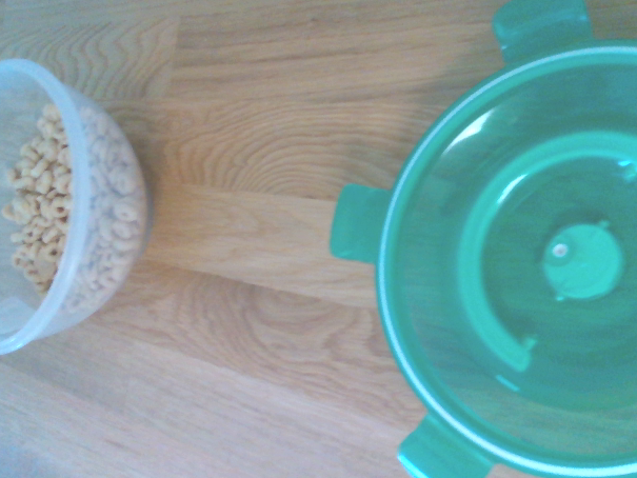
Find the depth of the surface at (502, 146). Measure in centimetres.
26.7 cm.
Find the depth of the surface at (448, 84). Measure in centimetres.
29.6 cm.
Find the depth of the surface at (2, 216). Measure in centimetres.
42.2 cm.
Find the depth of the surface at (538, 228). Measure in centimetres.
26.9 cm.
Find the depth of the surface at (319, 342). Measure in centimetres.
32.8 cm.
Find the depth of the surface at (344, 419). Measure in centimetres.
31.8 cm.
